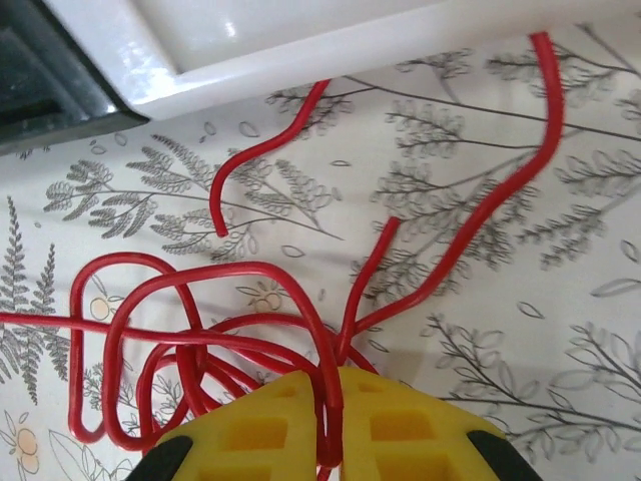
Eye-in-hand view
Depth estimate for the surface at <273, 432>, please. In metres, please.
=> 0.071 m from the camera.
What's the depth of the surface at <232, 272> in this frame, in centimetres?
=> That's 10.2 cm.
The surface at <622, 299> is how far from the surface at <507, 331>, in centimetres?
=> Roughly 2.5 cm in a straight line.
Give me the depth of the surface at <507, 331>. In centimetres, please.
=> It's about 9.2 cm away.
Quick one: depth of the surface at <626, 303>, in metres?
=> The surface at <626, 303> sits about 0.084 m away.
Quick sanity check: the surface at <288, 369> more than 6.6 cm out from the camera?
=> yes
